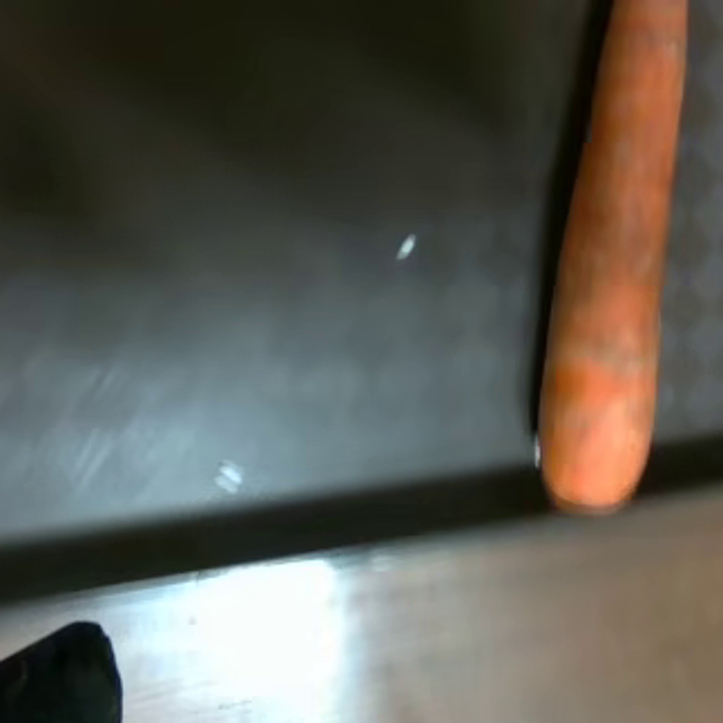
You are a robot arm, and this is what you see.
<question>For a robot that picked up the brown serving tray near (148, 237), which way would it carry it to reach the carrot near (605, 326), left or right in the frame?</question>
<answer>right</answer>
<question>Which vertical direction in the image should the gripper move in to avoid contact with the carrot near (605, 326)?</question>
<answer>down</answer>
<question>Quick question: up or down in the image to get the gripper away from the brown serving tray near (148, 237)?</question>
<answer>down</answer>
